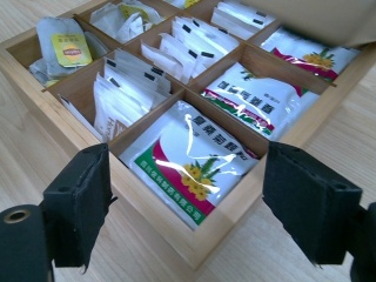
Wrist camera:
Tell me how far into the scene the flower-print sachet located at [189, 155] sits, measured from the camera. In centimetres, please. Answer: 15.2
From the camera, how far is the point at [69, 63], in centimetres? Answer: 20.3
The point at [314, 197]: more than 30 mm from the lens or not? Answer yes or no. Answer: yes
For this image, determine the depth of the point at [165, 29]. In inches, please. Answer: 8.7
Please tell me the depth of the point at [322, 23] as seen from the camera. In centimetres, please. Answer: 22.2
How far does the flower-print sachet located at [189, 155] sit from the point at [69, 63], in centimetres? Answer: 13.3
